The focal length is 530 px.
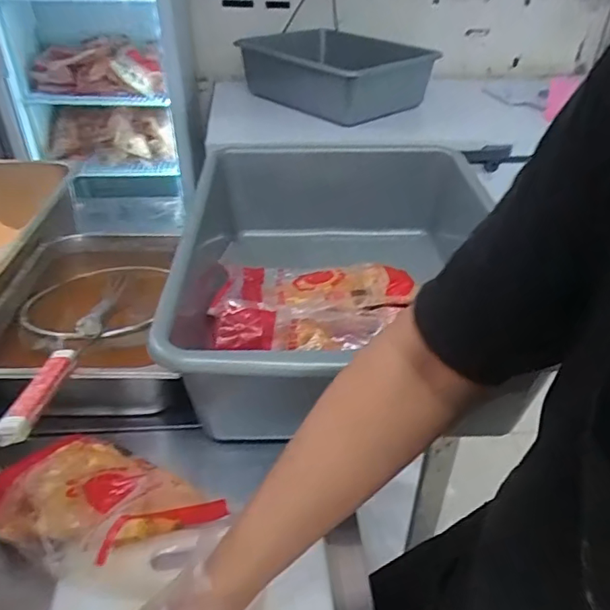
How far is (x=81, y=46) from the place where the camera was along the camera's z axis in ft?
6.051

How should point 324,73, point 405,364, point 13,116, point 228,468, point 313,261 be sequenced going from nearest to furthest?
point 405,364, point 228,468, point 313,261, point 324,73, point 13,116

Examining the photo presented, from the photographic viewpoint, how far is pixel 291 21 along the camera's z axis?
212.7 cm

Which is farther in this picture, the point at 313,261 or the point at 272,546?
the point at 313,261

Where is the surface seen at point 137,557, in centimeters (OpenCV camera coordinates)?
(-15.6, 23.6, 49.5)

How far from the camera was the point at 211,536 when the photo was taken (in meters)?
0.524

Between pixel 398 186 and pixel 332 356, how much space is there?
677 millimetres

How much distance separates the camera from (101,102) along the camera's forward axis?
170.3 cm

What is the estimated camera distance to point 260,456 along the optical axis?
61.1cm

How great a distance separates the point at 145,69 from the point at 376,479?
174.8 centimetres

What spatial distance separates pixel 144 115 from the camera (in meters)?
1.770

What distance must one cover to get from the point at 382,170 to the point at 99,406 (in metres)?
0.688

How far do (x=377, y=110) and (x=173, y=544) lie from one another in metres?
1.495

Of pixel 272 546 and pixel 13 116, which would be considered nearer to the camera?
pixel 272 546

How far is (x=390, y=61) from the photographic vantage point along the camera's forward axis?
1.615 metres

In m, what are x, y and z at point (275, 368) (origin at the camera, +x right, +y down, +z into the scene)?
(-0.027, 0.060, 0.497)

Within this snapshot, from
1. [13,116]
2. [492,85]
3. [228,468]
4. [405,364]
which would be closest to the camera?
[405,364]

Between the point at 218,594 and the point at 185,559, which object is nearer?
the point at 218,594

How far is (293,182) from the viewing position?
0.999 m

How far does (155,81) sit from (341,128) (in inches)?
26.98

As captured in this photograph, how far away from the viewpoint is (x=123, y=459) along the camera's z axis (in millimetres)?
546

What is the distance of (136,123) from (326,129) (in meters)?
0.649

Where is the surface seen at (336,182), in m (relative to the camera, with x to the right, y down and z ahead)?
(0.061, -0.238, 1.034)
